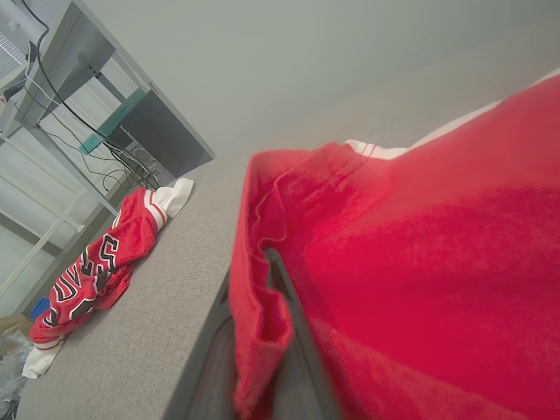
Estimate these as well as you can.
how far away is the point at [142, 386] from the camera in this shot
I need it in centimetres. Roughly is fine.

Approximately 20 centimetres.

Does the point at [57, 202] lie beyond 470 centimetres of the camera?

nope

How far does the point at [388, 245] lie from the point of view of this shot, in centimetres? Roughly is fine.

Roughly 14 centimetres from the viewpoint.

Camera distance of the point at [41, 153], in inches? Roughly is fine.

Maybe 78 inches.

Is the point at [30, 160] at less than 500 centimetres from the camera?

yep

